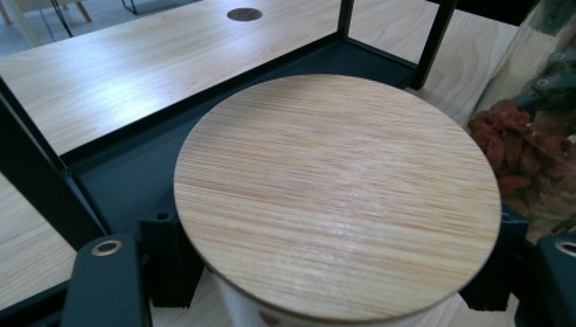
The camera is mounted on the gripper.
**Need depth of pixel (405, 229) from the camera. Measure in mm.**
It's about 64 millimeters away.

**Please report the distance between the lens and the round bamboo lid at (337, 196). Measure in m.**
The camera is 0.069 meters from the round bamboo lid at (337, 196).

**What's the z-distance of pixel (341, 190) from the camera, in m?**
0.070 meters or so.

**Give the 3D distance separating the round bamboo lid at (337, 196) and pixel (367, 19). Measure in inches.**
roughly 16.2 inches

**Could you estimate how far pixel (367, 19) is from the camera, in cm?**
Its depth is about 41.1 centimeters.

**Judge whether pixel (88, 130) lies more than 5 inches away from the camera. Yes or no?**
yes

